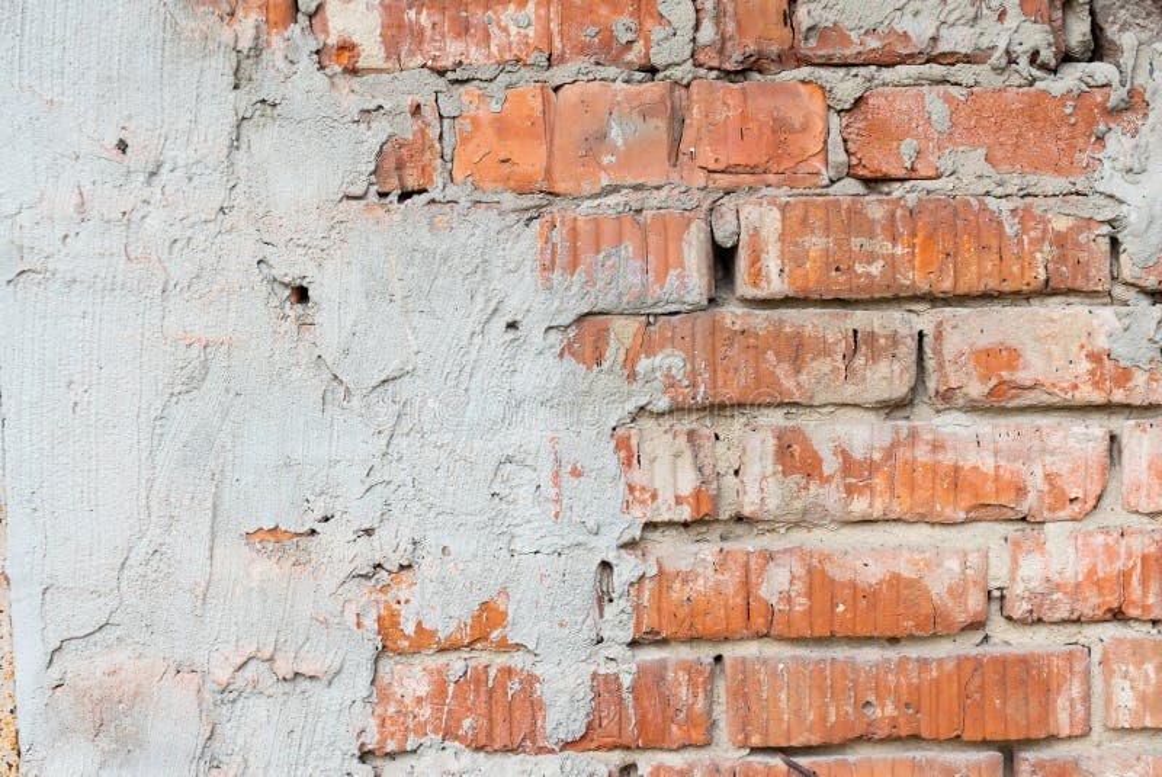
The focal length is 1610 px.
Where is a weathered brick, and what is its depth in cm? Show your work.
Location: (912, 247)
Edges: (741, 247), (1107, 250)
Span in pixels = sqrt((1107 - 741)^2 + (250 - 247)^2) = 366 px
True span ≈ 24.9 cm
Distance from the camera = focal length * true span / span in pixels = 1610 * 24.9 / 366 = 109.5 cm
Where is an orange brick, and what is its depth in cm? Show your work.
Location: (921, 472)
Edges: (738, 472), (1107, 472)
Span in pixels = 1107 - 738 = 369 px
True span ≈ 25.1 cm
Distance from the camera = focal length * true span / span in pixels = 1610 * 25.1 / 369 = 109.5 cm
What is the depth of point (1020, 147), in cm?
110.3
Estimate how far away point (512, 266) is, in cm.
109.5
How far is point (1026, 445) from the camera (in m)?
1.097
